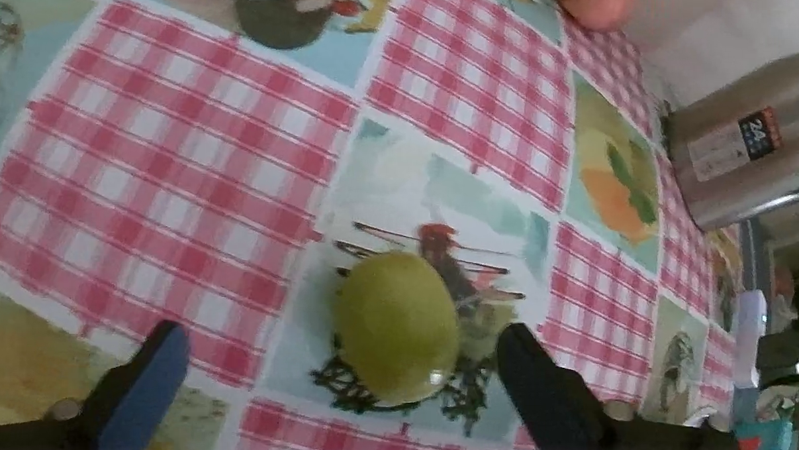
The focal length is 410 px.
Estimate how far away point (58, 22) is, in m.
0.131
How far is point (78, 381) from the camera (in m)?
0.107
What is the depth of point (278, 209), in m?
0.146
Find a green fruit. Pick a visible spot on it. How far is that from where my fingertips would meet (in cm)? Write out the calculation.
Where the fingertips would meet: at (339, 314), depth ≈ 13.1 cm
Green fruit: at (393, 309), depth ≈ 11.6 cm
Forward = object depth − fingertip depth = 11.6 − 13.1 = -1.5 cm
Right of the fingertips ≈ 1.6 cm
Down from the fingertips ≈ -0.5 cm
Straight-line distance = √(forward² + right² + down²) = √((-1.5)² + 1.6² + (-0.5)²) = 2.2 cm
